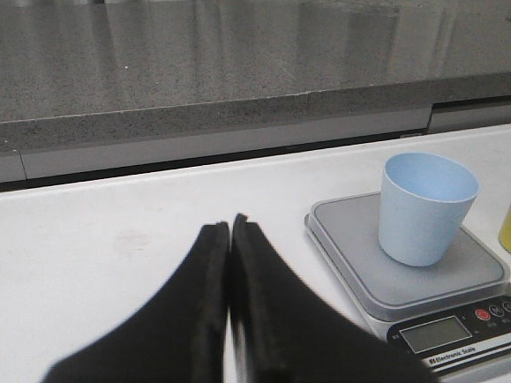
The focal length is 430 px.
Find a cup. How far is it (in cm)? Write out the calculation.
Position in the image: (414, 224)
Opposite edges: (392, 257), (443, 156)
Size in pixels = sqrt((443 - 392)^2 + (257 - 156)^2) = 113 px
Real size: about 10.1 cm
Distance = focal length * real size / size in pixels = 430 * 10.1 / 113 = 38.4 cm
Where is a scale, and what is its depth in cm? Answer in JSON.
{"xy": [445, 311], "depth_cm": 36.8}
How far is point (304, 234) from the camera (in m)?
0.481
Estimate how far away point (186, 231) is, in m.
0.484
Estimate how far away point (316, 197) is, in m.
0.540
